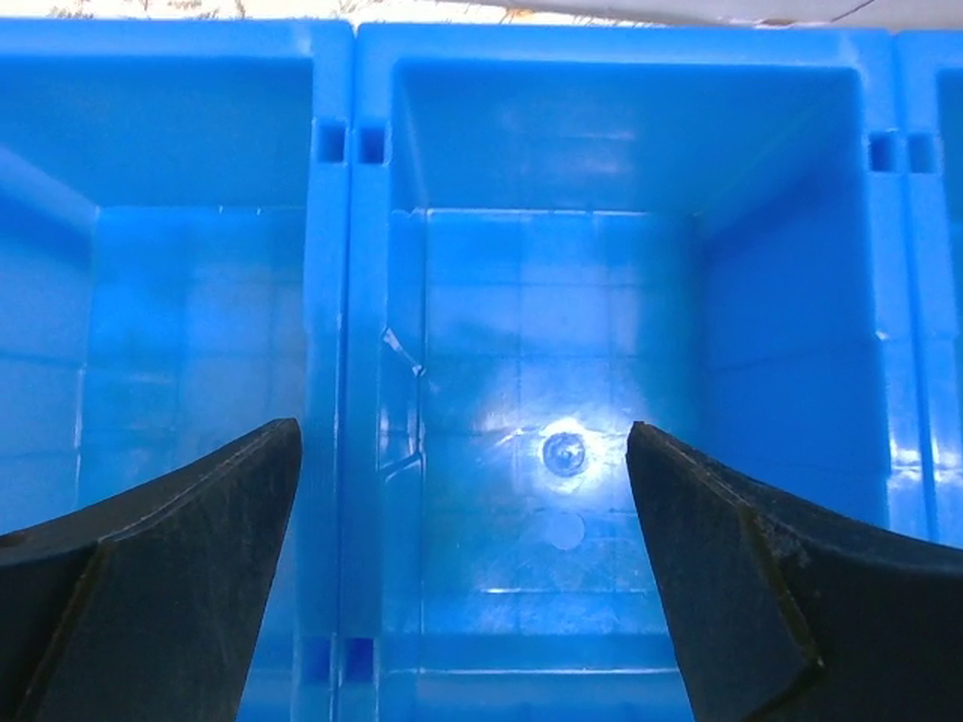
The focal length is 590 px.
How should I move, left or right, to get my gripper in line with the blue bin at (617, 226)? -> right
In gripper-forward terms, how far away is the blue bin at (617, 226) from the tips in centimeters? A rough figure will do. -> 14
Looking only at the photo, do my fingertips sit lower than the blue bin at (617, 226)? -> yes
